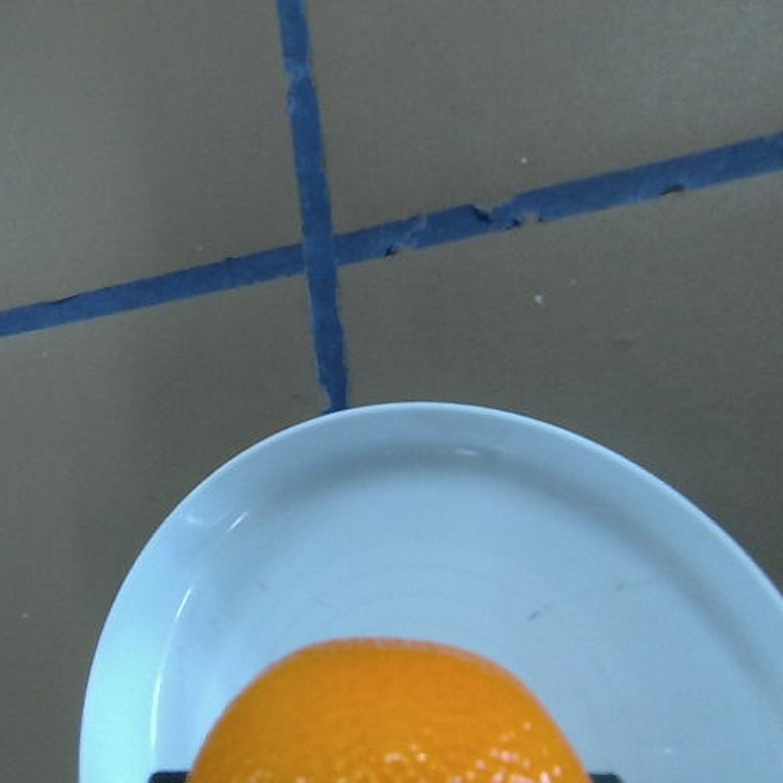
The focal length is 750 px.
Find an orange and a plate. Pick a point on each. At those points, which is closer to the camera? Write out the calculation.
Orange: pixel (351, 710), depth: about 15.0 cm
Plate: pixel (485, 530), depth: about 19.6 cm
Depths: 15.0 < 19.6
Closer: orange
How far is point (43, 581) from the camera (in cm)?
24.7
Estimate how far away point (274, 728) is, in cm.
15.3
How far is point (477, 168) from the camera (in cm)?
21.5
